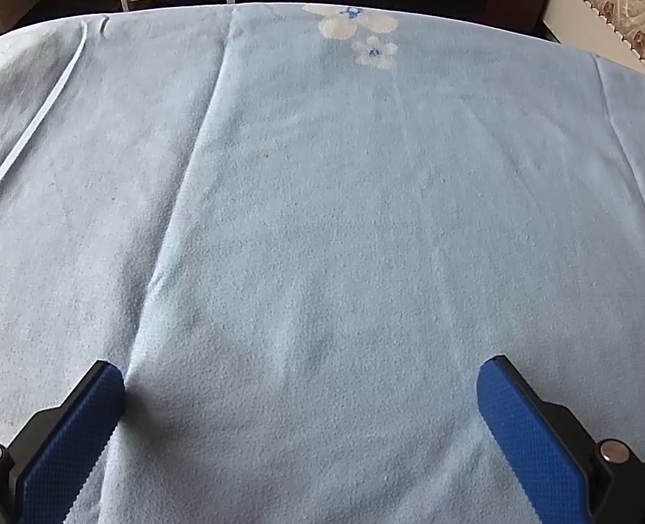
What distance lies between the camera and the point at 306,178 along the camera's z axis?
156mm

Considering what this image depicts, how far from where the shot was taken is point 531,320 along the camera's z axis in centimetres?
13.0

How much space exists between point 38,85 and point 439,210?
20.9 centimetres

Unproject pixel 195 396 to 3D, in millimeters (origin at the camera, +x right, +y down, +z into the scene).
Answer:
(-36, 39, 114)

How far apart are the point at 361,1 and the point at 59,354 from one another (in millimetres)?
1233

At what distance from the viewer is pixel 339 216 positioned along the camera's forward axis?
0.486ft

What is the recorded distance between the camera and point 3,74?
175 mm

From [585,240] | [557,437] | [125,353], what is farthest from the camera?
[585,240]

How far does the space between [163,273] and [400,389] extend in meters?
0.083

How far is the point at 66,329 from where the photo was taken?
121 millimetres

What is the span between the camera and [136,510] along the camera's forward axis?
3.73 inches

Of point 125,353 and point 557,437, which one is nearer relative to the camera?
point 557,437

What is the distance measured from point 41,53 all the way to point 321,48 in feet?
0.528

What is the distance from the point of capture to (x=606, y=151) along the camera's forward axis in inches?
6.87

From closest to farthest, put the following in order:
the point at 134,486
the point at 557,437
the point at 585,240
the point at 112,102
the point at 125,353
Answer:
the point at 557,437, the point at 134,486, the point at 125,353, the point at 585,240, the point at 112,102

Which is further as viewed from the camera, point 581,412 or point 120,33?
point 120,33

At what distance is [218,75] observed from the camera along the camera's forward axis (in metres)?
0.184

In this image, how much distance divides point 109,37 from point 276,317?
186 millimetres

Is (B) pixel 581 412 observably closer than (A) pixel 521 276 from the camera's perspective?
Yes

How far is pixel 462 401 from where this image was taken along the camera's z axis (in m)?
0.116

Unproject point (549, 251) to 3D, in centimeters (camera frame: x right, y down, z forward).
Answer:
(8.5, -0.3, 14.4)

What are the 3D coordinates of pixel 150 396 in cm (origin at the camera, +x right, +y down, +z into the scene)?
(-4.9, 4.0, 11.3)

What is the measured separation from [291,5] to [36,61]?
149 mm
